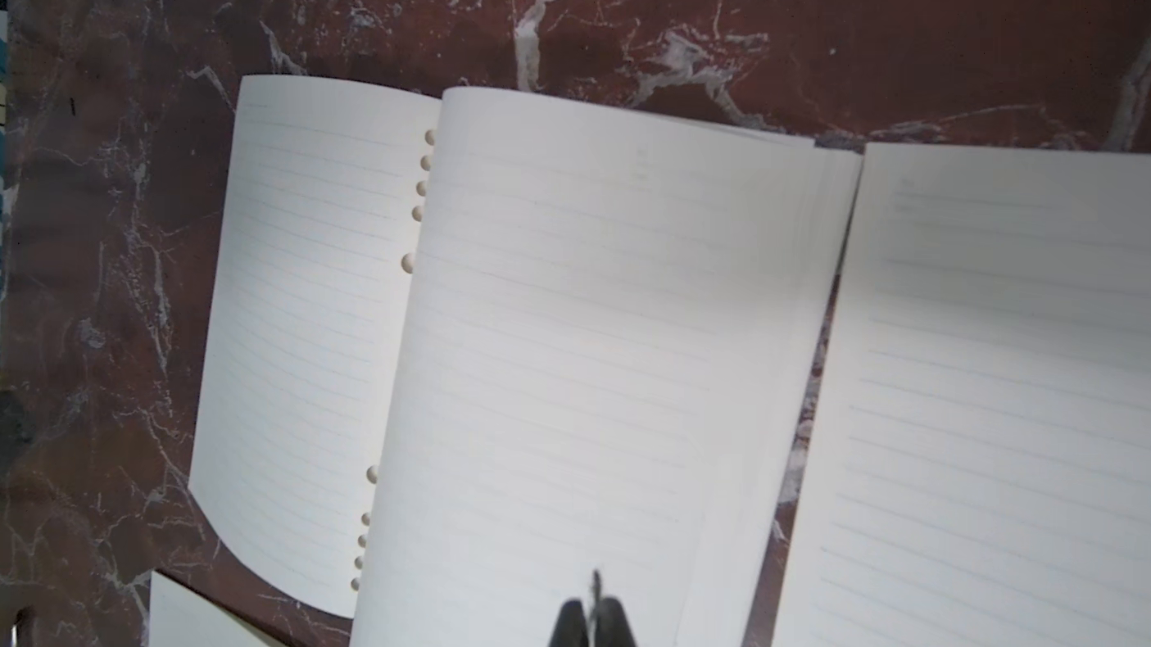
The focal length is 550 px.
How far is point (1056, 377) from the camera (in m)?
0.139
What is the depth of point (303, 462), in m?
0.266
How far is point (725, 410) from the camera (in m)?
0.177
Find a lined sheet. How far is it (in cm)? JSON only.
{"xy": [329, 140], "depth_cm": 25.9}
